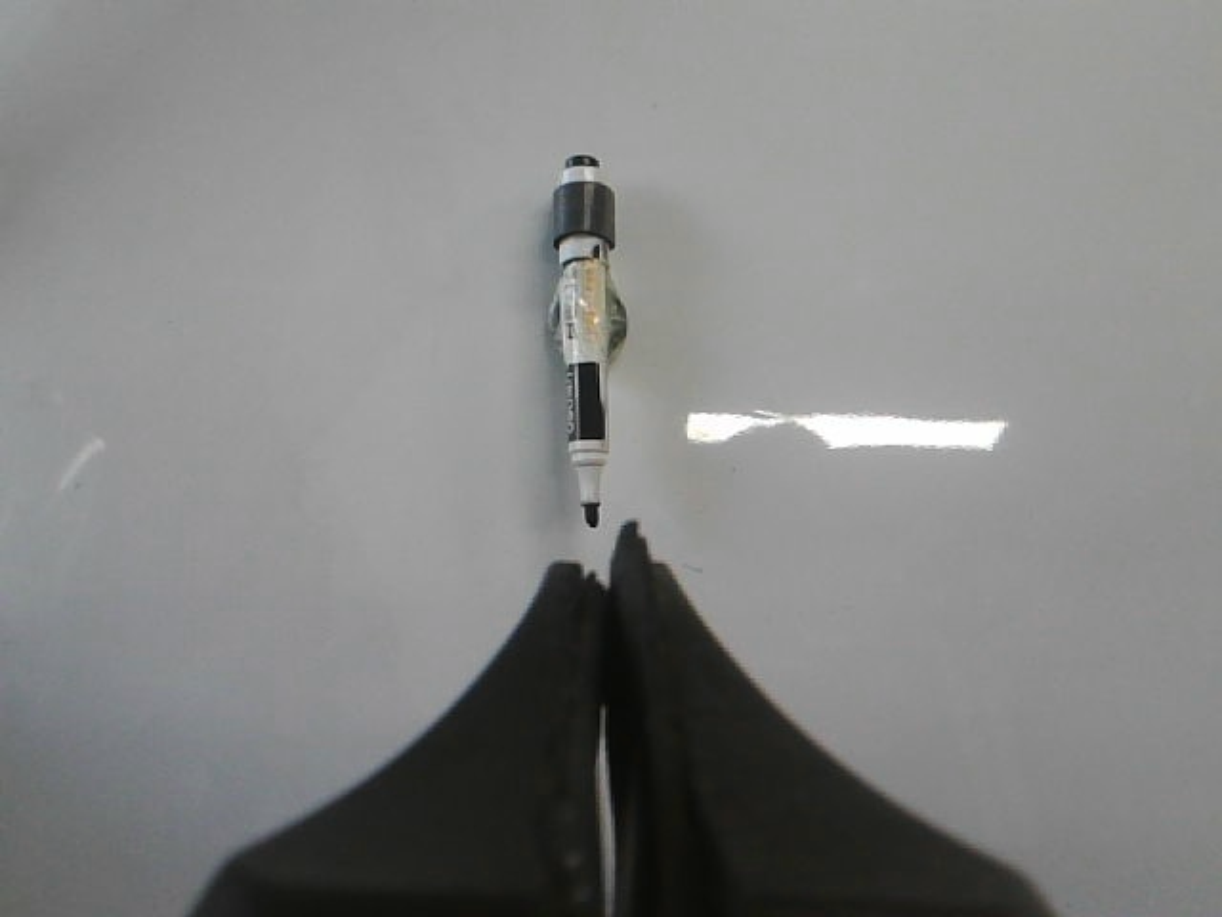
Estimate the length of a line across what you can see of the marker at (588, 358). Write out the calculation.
Actual size ≈ 13.6 cm
Edges: (588, 157), (588, 524)
Size in pixels = 524 - 157 = 367 px
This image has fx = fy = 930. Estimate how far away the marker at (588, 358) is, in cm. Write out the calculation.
Depth = focal length × actual size / size in pixels = 930 × 13.6 / 367 = 34.5 cm
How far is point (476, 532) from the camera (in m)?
0.357
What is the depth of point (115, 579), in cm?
35.9
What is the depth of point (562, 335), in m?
0.343
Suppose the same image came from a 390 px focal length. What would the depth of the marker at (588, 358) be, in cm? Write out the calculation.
Depth = focal length × actual size / size in pixels = 390 × 13.6 / 367 = 14.5 cm
